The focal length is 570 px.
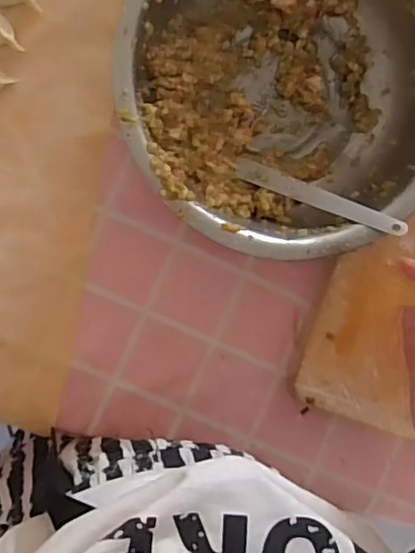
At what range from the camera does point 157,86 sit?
47.0 cm

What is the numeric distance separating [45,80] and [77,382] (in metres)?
0.268

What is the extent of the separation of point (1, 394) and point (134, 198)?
0.213 meters

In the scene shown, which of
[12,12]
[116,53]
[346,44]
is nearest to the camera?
[116,53]

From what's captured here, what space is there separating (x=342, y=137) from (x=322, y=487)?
0.335 meters

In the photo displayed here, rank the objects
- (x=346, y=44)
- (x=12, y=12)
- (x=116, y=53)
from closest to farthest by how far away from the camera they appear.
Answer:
(x=116, y=53) < (x=12, y=12) < (x=346, y=44)

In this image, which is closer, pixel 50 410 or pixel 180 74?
pixel 180 74

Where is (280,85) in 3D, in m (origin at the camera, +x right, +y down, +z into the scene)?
(0.066, -0.173, 0.510)

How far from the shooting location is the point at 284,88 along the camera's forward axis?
1.673ft

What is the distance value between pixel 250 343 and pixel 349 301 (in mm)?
120

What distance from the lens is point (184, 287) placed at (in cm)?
52.7

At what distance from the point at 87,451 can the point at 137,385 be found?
0.240ft

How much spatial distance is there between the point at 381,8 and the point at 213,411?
411 mm

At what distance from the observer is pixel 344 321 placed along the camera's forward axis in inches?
21.00

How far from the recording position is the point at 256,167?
1.647 feet

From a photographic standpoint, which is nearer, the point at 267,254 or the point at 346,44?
the point at 267,254

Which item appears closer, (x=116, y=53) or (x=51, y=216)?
(x=116, y=53)

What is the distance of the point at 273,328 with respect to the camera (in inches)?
22.51

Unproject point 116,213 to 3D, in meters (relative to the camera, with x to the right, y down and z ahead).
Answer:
(-0.082, -0.057, 0.506)

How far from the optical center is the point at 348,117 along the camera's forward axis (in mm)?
528

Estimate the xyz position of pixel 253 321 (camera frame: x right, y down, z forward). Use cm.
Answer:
(4.6, 4.4, 59.0)

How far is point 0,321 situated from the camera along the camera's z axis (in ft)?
1.642

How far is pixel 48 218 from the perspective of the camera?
494mm
